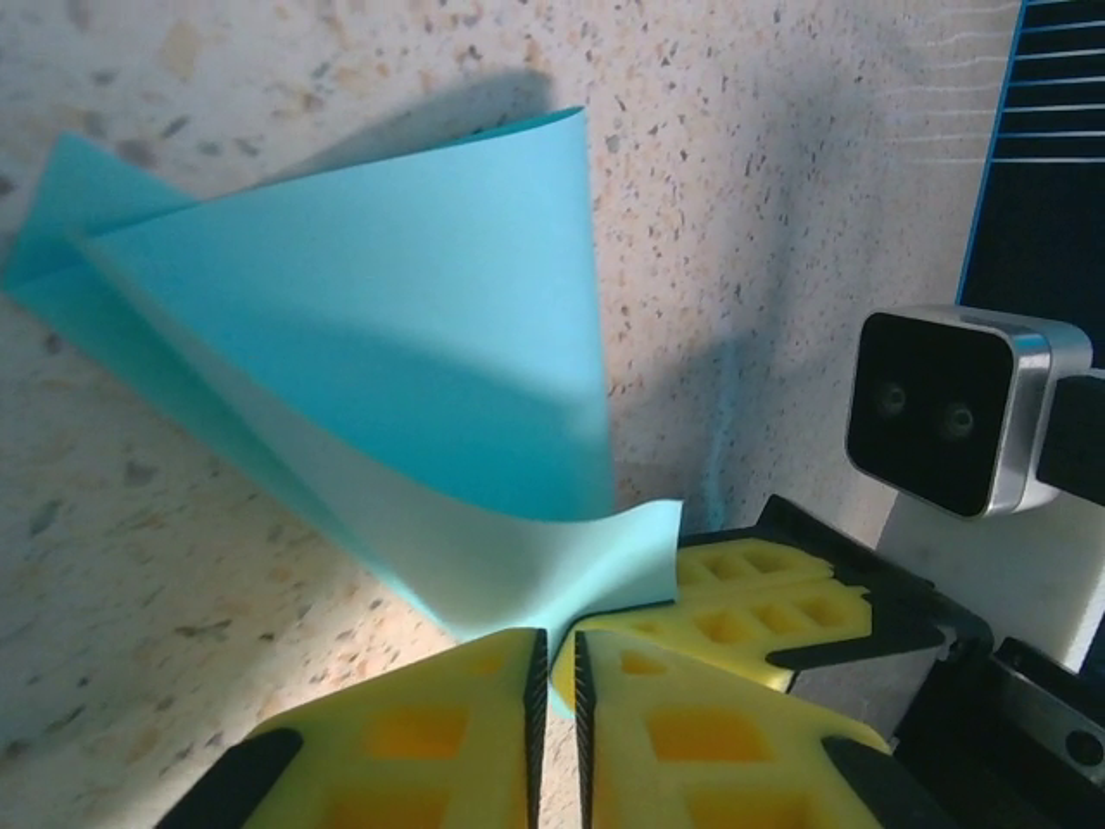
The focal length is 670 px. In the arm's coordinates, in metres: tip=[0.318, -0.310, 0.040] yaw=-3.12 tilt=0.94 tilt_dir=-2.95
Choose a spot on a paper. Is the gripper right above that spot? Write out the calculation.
Paper: at (373, 332)
Going straight down, the gripper lands at: (450, 604)
Gap right in the image ≈ -0.008 m
Gap up in the image ≈ 0.045 m
Image right, in the arm's axes = (cos(yaw), sin(yaw)) = (cos(-3.12), sin(-3.12)) = (-1.000, -0.022)
Image up, in the arm's axes = (-sin(yaw), cos(yaw)) = (0.022, -1.000)
Move = gap right × image right + gap up × image up = -0.008 × (-1.000, -0.022) + 0.045 × (0.022, -1.000) = (0.009, -0.045) m
Goal = tip + move = (0.318, -0.310) + (0.009, -0.045) = (0.327, -0.355) m
Distance to move = √(0.009² + (-0.045)²) = 0.046 m
Lined up (within 0.02 m)? 0.046 ≥ 0.02, so no
